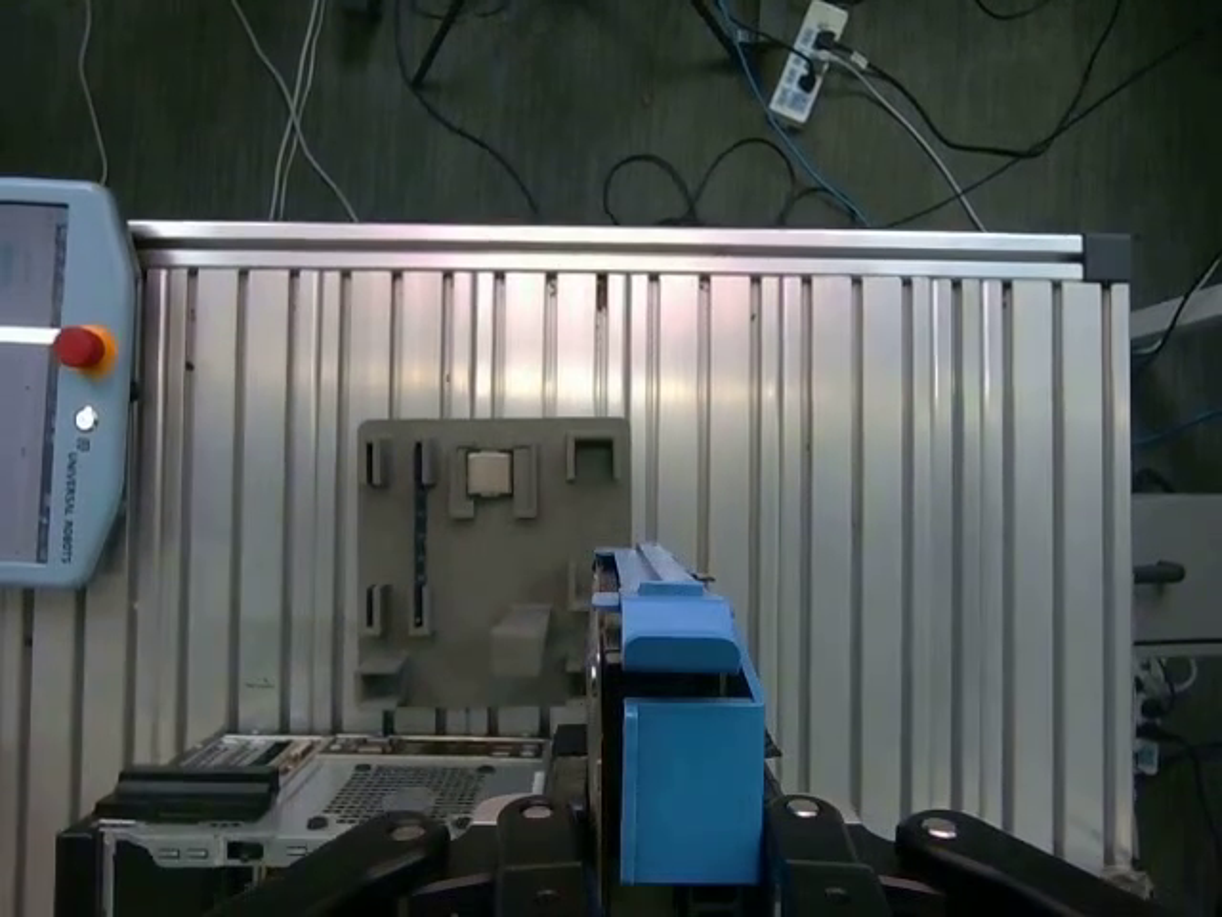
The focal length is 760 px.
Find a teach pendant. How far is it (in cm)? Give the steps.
Position in the image: (48, 383)
Endpoints: (69, 180), (69, 587)
Size in pixels = 587 - 180 = 407 px
Physical size ≈ 29.6 cm
Distance from the camera = focal length · physical size / size in pixels = 760 · 29.6 / 407 = 55.3 cm
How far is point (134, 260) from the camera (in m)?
0.560
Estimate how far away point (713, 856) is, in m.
0.110
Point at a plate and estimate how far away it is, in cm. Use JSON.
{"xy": [440, 631], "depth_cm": 57.2}
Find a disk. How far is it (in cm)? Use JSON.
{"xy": [673, 709], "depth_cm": 11.0}
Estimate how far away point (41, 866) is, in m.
0.570
